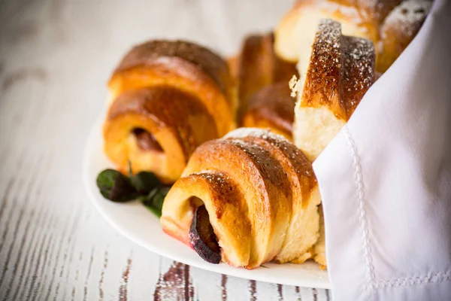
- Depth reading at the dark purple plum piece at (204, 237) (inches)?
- About 14.2 inches
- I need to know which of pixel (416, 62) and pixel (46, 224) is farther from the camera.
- Pixel (46, 224)
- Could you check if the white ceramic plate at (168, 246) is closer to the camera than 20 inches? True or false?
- True
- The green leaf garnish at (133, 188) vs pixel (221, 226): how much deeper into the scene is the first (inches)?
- About 2.6 inches
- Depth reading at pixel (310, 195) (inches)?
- About 14.2 inches
